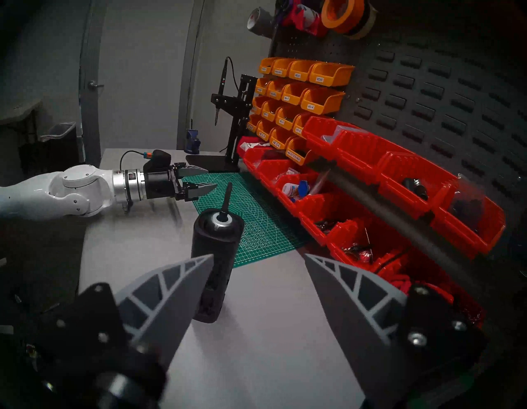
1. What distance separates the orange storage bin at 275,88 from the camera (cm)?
70.7 centimeters
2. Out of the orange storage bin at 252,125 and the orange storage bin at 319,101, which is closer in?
the orange storage bin at 319,101
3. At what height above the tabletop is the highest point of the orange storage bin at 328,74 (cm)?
46.1 centimeters
